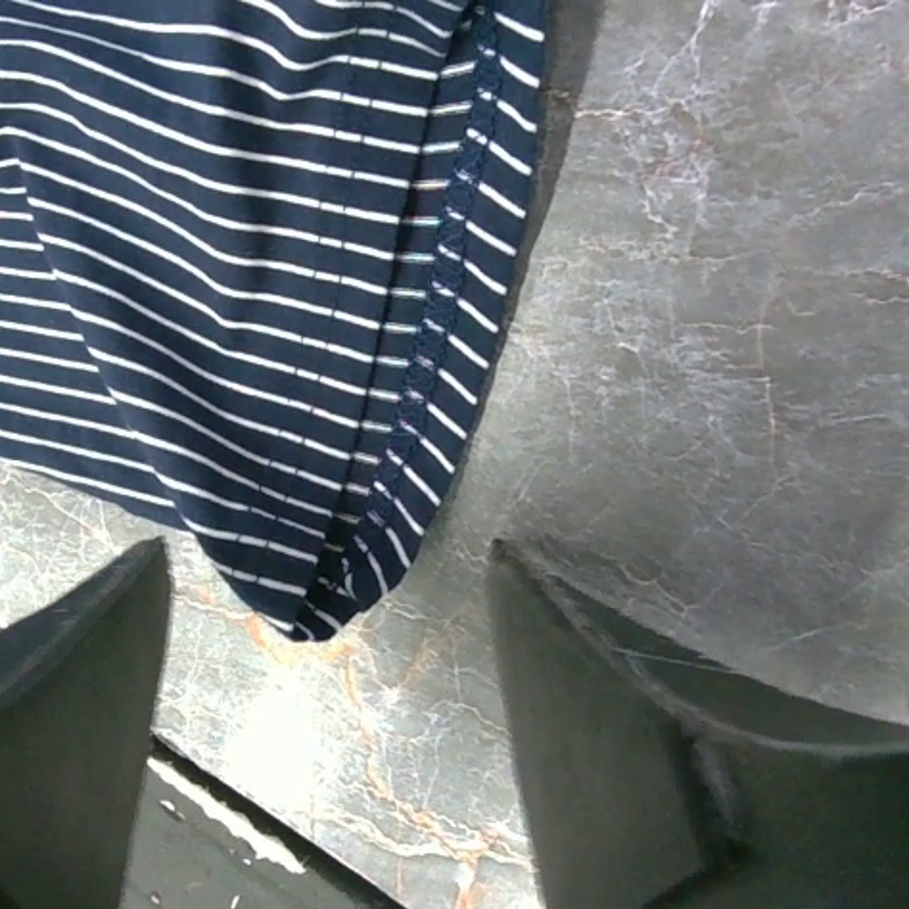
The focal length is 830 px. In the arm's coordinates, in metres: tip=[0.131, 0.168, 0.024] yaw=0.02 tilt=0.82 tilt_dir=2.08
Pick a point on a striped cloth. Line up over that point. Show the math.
Striped cloth: at (123, 225)
Going straight down, the gripper lands at: (366, 534)
Offset right in the picture ≈ -0.050 m
Offset up in the picture ≈ 0.060 m
Picture right, in the arm's axes = (cos(yaw), sin(yaw)) = (cos(0.02), sin(0.02)) = (1.000, 0.020)
Picture up, in the arm's axes = (-sin(yaw), cos(yaw)) = (-0.020, 1.000)
Move = offset right · picture right + offset up · picture up = -0.050 · (1.000, 0.020) + 0.060 · (-0.020, 1.000) = (-0.051, 0.059) m
Target = tip + move = (0.131, 0.168) + (-0.051, 0.059) = (0.080, 0.227) m
Length of the move = √((-0.051)² + 0.059²) = 0.078 m
Lined up already (within 0.02 m)? 0.078 ≥ 0.02, so no
